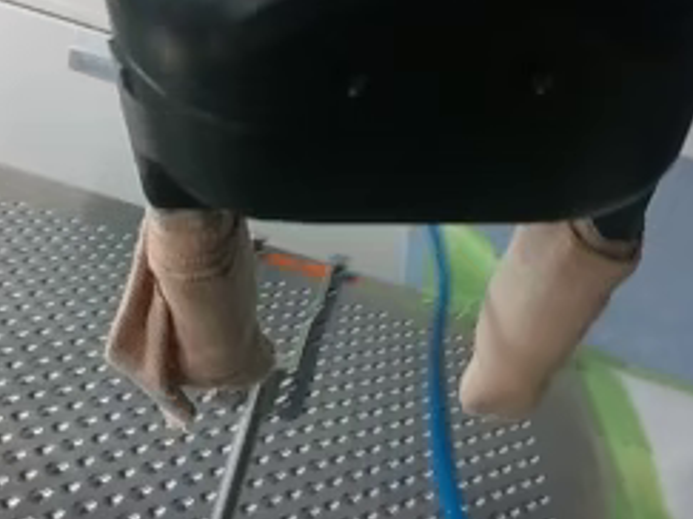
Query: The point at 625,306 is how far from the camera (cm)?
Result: 81.8 cm
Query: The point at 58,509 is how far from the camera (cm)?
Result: 37.2 cm
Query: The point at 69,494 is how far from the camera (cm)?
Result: 38.1 cm
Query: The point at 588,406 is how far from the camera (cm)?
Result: 61.2 cm
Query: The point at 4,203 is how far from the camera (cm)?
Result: 63.7 cm
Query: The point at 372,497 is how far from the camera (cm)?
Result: 44.6 cm
